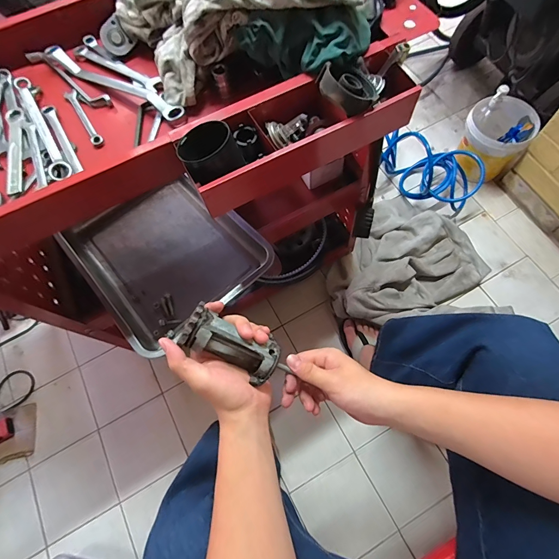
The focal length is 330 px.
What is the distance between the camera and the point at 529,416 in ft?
1.12

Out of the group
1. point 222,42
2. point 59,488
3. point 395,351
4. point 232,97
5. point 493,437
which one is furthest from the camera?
point 59,488

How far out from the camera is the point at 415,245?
101.6 centimetres

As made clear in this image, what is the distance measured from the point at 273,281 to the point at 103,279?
411mm

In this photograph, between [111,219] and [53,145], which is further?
[111,219]

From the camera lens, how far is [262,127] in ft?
1.37

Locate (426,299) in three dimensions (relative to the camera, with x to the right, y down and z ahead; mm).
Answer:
(422, 58, 933)

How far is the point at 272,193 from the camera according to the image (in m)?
0.77

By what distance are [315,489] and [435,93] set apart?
1.40 meters

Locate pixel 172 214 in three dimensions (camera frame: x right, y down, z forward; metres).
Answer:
(-0.226, -0.138, 0.719)

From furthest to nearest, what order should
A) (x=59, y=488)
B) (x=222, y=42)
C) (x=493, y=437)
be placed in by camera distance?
(x=59, y=488)
(x=222, y=42)
(x=493, y=437)

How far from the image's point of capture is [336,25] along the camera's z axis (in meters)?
0.38

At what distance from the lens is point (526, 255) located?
1002mm

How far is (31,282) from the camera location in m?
0.59

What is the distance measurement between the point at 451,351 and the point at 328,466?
523mm

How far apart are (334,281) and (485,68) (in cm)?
103.8

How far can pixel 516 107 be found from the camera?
957 millimetres

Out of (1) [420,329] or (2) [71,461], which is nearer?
(1) [420,329]

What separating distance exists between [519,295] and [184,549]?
1.04 m

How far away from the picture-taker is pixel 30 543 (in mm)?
839

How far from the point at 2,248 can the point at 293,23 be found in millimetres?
774

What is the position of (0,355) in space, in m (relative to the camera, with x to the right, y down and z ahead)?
(-0.840, 0.230, 1.040)

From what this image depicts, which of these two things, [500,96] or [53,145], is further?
[500,96]
